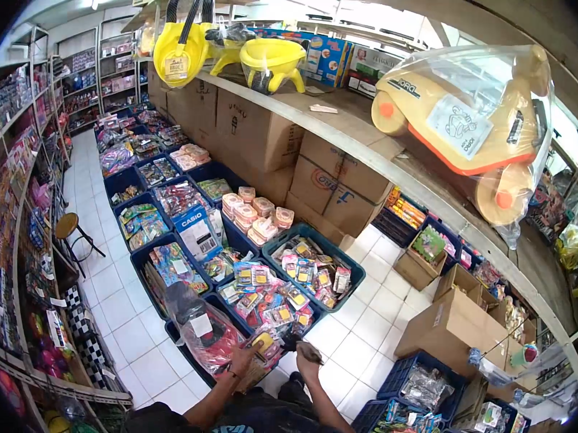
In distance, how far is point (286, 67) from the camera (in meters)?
0.550

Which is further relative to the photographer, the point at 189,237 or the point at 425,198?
the point at 189,237

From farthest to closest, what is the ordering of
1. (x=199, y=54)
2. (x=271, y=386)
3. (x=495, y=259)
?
(x=271, y=386) → (x=199, y=54) → (x=495, y=259)

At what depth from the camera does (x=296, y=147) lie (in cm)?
171.1

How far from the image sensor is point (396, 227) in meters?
2.511

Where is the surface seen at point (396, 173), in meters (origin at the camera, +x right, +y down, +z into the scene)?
(0.201, -0.080, 0.377)

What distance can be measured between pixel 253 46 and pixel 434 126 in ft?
1.714

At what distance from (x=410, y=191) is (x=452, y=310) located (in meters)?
1.325

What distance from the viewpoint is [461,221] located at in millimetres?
313

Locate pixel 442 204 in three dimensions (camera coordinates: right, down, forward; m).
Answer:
(0.280, -0.021, 0.336)

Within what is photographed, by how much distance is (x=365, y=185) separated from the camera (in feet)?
4.653

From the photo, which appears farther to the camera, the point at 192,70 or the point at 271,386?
the point at 271,386

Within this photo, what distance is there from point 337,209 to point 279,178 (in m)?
0.588

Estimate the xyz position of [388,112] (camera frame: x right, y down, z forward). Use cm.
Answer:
(28.1, -29.6, 53.3)

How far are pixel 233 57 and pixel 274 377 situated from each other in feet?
6.024

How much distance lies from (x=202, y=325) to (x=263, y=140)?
4.342 ft

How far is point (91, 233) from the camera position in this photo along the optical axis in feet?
6.221

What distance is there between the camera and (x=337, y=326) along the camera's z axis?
164.7 cm

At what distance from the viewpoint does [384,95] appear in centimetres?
52.7

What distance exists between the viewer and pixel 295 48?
1.689 feet

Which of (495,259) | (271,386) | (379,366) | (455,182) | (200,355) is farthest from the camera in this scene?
(379,366)

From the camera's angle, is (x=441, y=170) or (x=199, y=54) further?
(x=199, y=54)

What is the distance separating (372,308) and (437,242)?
112.2 centimetres
